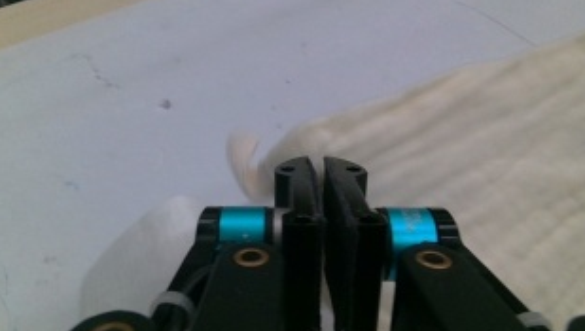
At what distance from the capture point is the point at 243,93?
20.7cm

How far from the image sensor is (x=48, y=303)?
0.142m

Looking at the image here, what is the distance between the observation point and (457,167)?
7.09 inches

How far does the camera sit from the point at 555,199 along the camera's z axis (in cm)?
17.4

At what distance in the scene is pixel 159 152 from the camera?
184mm

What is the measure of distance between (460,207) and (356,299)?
0.109 m

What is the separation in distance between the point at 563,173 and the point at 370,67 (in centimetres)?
10.2

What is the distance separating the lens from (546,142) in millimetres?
192

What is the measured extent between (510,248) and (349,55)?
4.95 inches

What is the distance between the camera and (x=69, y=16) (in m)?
0.247

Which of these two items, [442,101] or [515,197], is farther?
[442,101]

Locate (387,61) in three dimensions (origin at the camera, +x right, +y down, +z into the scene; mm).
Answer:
(51, -56, 225)

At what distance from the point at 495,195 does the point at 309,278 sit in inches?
4.96

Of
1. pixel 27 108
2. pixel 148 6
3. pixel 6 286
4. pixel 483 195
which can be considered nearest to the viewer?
pixel 6 286

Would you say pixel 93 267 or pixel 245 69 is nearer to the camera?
pixel 93 267

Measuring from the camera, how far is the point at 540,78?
21.9cm

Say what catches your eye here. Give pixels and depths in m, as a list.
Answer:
- weave (538,137): 0.194 m

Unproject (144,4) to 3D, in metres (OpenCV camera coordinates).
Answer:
(-0.093, -0.101, 0.253)
